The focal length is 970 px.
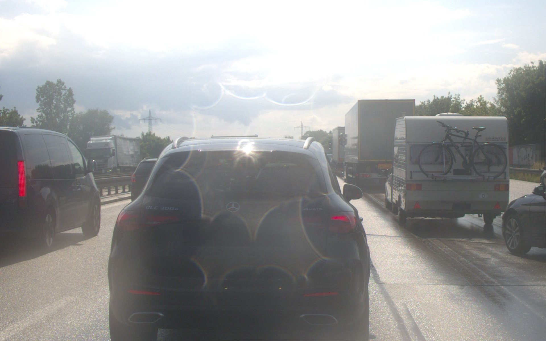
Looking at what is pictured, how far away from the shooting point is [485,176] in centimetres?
1976

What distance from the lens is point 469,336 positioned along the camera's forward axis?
27.3ft

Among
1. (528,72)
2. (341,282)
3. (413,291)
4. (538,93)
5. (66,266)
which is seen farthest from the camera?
(528,72)

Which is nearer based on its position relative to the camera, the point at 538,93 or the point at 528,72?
the point at 538,93

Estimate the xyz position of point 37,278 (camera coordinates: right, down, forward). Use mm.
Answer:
(-2965, 1400, 12337)

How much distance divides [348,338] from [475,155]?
17.5 meters

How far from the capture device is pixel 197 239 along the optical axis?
6.35 meters

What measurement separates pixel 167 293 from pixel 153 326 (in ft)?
0.74

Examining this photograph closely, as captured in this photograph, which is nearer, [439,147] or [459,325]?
[459,325]

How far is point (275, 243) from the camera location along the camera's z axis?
6351 millimetres

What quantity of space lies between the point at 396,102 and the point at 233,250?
37.5 m

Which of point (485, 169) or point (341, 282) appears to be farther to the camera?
point (485, 169)

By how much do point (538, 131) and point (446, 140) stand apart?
5393 cm

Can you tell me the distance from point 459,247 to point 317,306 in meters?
14.2

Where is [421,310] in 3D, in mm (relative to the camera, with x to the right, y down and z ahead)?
(1475, 1404, 9576)

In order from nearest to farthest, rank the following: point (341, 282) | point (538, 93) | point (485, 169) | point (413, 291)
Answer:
point (341, 282)
point (413, 291)
point (485, 169)
point (538, 93)

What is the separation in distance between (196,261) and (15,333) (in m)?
2.68

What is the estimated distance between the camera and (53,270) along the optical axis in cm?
1286

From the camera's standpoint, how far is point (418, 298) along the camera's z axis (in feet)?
34.9

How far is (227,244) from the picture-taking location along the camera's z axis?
253 inches

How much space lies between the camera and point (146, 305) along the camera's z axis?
6.28 meters

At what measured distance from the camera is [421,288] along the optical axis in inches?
453

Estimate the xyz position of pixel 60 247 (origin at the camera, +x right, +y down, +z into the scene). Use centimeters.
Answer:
(-347, 132, 1606)
